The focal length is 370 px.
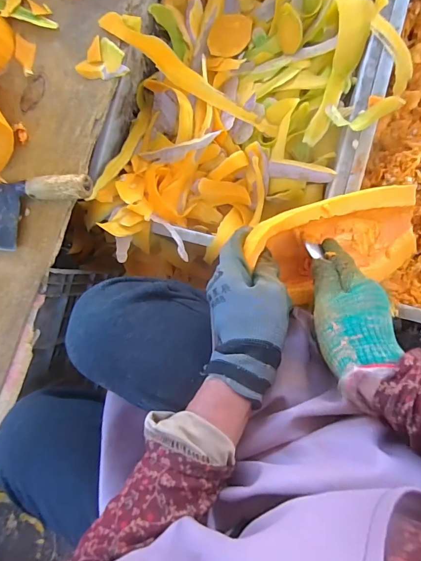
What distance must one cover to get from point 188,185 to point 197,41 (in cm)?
22.0

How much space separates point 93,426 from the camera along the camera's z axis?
0.45 m

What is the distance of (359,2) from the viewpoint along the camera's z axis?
456 millimetres

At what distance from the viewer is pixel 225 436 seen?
303mm

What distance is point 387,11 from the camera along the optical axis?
1.498 feet

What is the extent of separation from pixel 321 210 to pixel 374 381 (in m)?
0.17

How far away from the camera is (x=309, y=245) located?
0.38m

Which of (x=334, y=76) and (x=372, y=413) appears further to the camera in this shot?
(x=334, y=76)

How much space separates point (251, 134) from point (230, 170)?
2.27 inches

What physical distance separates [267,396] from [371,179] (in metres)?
0.35

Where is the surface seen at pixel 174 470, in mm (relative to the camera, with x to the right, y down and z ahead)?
(-29, 143, 288)

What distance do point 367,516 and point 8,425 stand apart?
406 millimetres

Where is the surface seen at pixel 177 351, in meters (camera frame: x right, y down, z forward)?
(-0.033, 0.065, 0.350)

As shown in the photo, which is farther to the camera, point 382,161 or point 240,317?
point 382,161

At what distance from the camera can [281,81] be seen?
50.2 centimetres

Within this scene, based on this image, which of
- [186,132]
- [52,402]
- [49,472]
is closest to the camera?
[49,472]

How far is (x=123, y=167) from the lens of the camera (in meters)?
0.53

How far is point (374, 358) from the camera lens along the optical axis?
301 millimetres

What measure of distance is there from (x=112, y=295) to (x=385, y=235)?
322 mm

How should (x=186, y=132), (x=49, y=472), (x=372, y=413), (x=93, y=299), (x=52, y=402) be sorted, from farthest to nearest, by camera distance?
(x=186, y=132) > (x=52, y=402) > (x=49, y=472) > (x=93, y=299) > (x=372, y=413)

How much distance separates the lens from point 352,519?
192mm

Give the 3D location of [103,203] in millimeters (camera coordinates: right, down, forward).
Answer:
(-152, -110, 506)
